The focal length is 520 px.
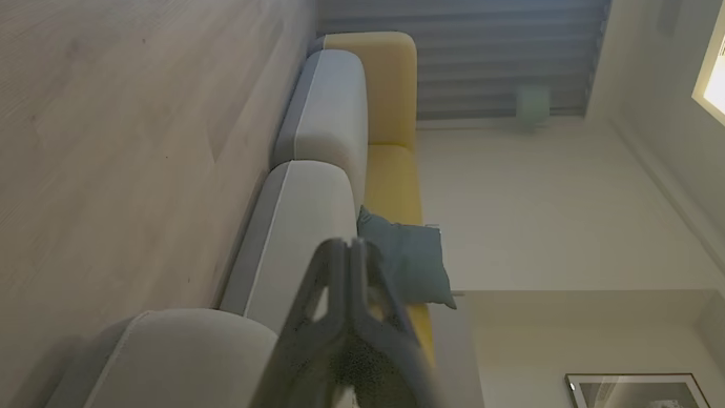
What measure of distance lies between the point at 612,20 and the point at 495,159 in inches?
49.78

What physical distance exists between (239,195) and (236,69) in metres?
0.407

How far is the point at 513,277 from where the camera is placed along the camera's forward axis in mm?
2695

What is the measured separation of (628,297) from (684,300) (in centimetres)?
29.9

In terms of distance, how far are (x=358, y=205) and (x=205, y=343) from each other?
5.173 feet

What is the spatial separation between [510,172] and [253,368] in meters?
3.015

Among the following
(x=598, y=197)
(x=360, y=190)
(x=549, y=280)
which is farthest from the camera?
(x=598, y=197)

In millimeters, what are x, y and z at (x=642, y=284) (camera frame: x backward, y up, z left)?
(-2640, -413, -1430)

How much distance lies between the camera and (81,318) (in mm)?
819

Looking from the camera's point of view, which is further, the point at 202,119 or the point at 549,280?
the point at 549,280

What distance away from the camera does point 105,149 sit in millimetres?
896

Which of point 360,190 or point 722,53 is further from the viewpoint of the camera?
point 722,53

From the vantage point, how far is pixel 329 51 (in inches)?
111.66

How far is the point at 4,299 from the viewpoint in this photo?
25.68 inches

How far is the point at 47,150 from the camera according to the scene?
74.0 centimetres

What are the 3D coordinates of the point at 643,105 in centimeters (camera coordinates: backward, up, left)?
(-370.4, 71.1, -203.0)

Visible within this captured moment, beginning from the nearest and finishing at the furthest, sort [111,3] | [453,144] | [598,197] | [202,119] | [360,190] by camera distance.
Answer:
[111,3] < [202,119] < [360,190] < [598,197] < [453,144]

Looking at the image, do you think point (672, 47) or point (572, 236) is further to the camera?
point (672, 47)

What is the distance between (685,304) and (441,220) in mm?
1343

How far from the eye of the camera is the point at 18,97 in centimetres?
67.5

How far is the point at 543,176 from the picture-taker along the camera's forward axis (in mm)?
3401

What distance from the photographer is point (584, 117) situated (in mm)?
4002

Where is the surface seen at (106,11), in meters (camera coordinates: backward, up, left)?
(-0.895, 0.341, 0.453)
